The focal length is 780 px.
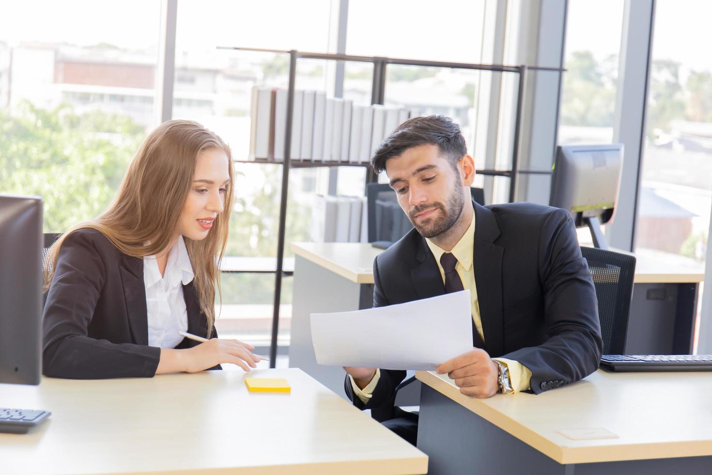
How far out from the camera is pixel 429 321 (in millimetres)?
1451

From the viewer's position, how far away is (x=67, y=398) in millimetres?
1415

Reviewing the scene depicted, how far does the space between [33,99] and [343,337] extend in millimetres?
2909

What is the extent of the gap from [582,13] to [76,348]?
3.60 metres

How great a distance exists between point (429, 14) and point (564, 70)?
2.75ft

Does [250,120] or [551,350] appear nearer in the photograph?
[551,350]

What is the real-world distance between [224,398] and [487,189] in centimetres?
349

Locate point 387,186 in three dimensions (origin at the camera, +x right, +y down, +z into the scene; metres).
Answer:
(0.14, -0.22, 3.43)

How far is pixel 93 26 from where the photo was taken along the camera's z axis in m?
3.85

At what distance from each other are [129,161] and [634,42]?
2646 millimetres

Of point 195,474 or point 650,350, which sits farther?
point 650,350

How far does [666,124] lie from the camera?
3918mm

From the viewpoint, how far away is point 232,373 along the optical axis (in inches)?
65.1

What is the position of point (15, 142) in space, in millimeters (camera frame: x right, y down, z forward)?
(-1651, -461, 3771)

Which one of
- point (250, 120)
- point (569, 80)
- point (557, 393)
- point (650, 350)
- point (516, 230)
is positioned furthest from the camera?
point (569, 80)

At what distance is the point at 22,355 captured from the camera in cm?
117

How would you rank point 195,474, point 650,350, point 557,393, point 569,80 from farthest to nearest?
point 569,80 > point 650,350 > point 557,393 > point 195,474

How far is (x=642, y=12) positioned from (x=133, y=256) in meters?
3.10

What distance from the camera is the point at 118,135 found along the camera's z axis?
3.96 meters

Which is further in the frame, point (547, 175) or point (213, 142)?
point (547, 175)

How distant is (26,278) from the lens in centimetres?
115

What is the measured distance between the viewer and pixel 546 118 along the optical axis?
4441 millimetres

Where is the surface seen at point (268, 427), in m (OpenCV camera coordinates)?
(-0.15, 0.32, 1.32)
